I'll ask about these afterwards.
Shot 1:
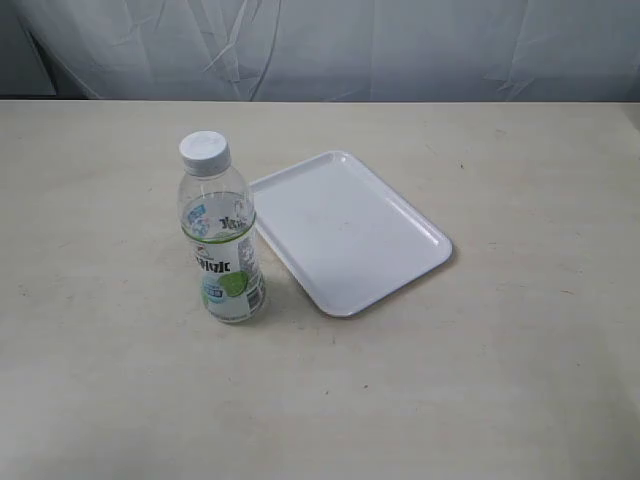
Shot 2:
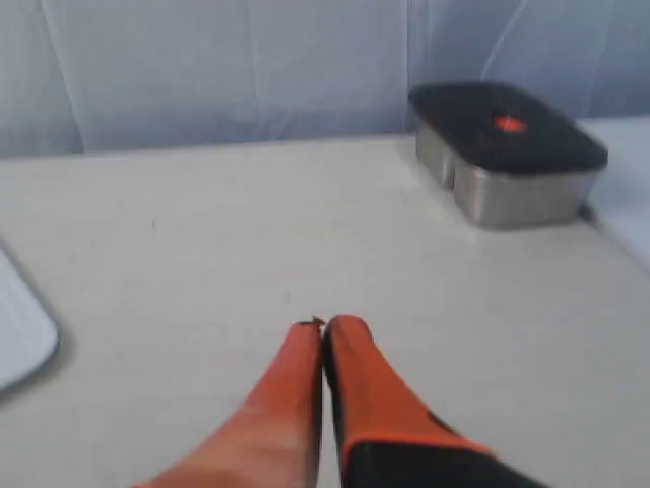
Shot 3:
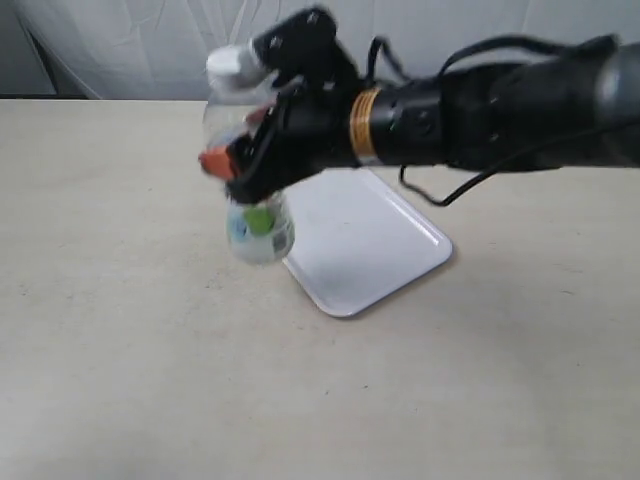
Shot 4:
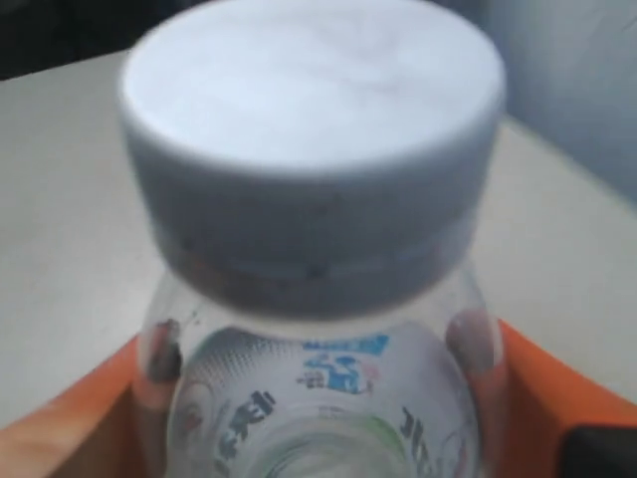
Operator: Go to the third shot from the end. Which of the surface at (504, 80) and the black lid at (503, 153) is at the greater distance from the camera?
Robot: the surface at (504, 80)
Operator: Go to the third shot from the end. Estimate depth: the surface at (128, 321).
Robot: 15.5 in
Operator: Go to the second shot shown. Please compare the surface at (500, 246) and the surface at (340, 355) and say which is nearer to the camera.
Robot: the surface at (340, 355)
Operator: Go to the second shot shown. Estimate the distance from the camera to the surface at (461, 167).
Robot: 20.4 in
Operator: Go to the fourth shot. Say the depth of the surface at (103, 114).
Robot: 23.0 in
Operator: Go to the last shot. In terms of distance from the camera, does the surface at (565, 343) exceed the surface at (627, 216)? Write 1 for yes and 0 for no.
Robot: 0
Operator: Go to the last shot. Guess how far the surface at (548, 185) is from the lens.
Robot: 18.6 in
